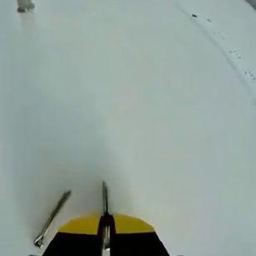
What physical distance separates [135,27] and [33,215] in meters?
0.23

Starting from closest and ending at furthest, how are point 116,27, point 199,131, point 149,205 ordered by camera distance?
point 149,205, point 199,131, point 116,27

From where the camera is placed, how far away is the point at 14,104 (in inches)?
5.10

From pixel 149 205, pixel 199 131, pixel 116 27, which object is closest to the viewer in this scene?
pixel 149 205

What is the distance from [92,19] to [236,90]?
0.674 feet

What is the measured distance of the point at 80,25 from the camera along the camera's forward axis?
0.18 metres

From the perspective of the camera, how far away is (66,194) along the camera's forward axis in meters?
0.12

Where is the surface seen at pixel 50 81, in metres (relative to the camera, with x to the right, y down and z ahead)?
(-0.069, -0.043, 0.145)

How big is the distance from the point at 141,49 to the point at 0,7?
239 millimetres

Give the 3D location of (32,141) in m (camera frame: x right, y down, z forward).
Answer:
(-0.075, 0.010, 0.123)

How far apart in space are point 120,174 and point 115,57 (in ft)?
0.38

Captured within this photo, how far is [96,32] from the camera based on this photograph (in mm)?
180

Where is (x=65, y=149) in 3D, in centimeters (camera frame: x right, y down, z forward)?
(-4.7, 1.7, 12.7)

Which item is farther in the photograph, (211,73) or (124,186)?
(211,73)

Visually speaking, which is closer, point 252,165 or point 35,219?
point 35,219

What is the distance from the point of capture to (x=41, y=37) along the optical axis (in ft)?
0.53

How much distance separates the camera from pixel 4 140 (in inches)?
4.61

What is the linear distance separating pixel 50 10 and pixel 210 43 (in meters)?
0.23

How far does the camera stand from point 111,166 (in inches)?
5.14

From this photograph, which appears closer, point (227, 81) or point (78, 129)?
point (78, 129)

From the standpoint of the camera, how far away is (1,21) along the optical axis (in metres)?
0.16

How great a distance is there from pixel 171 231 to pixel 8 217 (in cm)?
13.0

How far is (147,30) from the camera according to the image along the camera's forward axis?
0.652 feet
